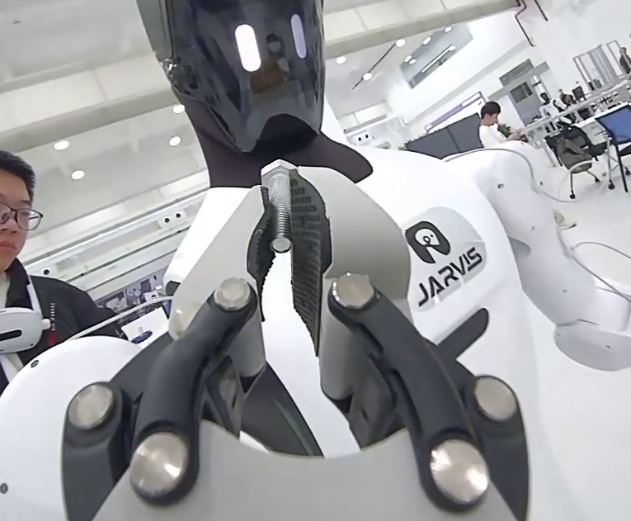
How far back from the lens is pixel <234, 360>?
~0.3 feet

Of the two, pixel <606, 489> and pixel <421, 106>, which one is farther back?
pixel <421, 106>

How far does the camera sit from pixel <105, 254>?
~17.6 feet

From pixel <234, 360>, how far is pixel <301, 347>?
~0.6 feet

delta depth pixel <391, 104> vs pixel <375, 267>?
~19.6 feet

How far is it from pixel <391, 104> over to pixel <375, 267>?
~21.5 feet

What's the camera depth reading for pixel <301, 347>?
~0.9 feet

